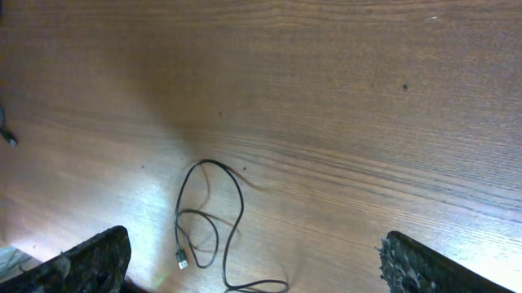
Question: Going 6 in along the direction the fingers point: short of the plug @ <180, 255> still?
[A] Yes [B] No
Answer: A

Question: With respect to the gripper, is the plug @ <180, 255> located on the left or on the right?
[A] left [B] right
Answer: A

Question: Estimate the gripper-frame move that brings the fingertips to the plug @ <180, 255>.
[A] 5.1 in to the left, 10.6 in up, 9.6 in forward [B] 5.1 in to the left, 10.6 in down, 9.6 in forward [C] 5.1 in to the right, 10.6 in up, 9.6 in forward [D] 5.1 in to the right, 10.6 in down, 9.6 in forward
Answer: B

